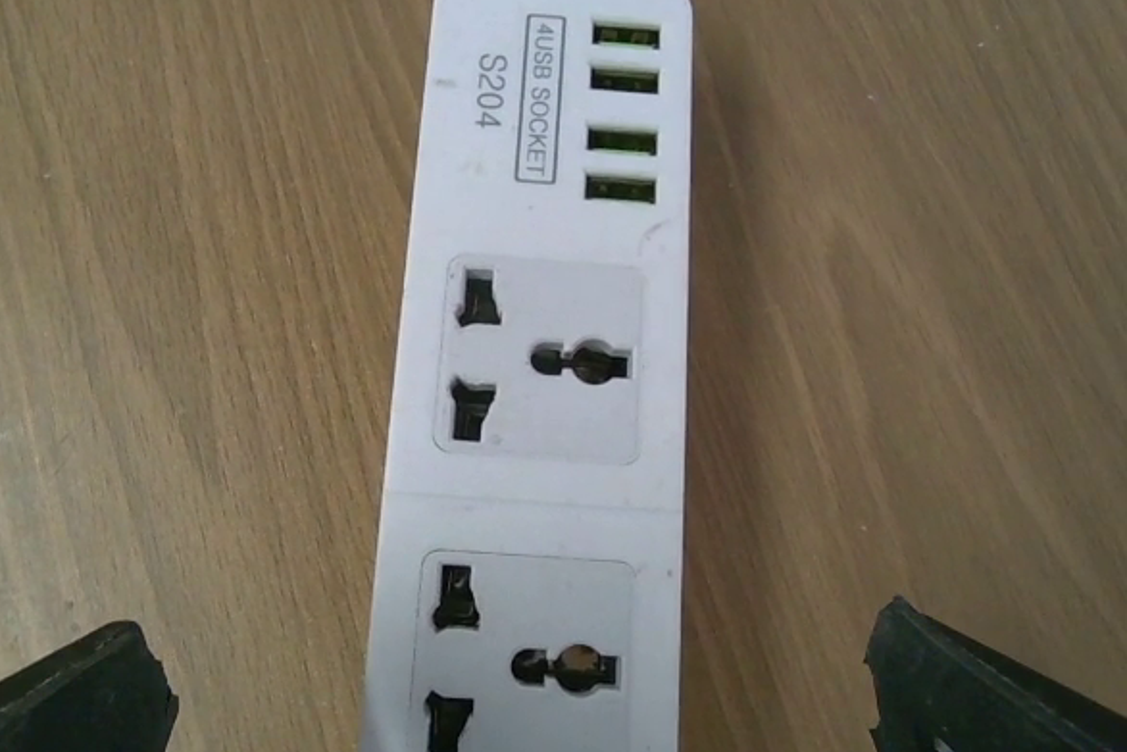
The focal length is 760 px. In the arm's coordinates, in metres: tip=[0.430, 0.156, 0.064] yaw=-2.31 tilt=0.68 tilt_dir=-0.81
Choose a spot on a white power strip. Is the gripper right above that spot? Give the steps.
White power strip: at (522, 731)
Going straight down, the gripper lands at: (511, 646)
Gap right in the picture ≈ 0.002 m
Gap up in the picture ≈ -0.013 m
Picture right, in the arm's axes = (cos(yaw), sin(yaw)) = (cos(-2.31), sin(-2.31)) = (-0.674, -0.739)
Picture up, in the arm's axes = (-sin(yaw), cos(yaw)) = (0.739, -0.674)
Move = gap right · picture right + gap up · picture up = 0.002 · (-0.674, -0.739) + (-0.013) · (0.739, -0.674) = (-0.011, 0.007) m
New position = tip + move = (0.430, 0.156) + (-0.011, 0.007) = (0.419, 0.163) m
Length of the move = √((-0.011)² + 0.007²) = 0.013 m
Lined up (within 0.02 m)? 0.013 < 0.02, so yes
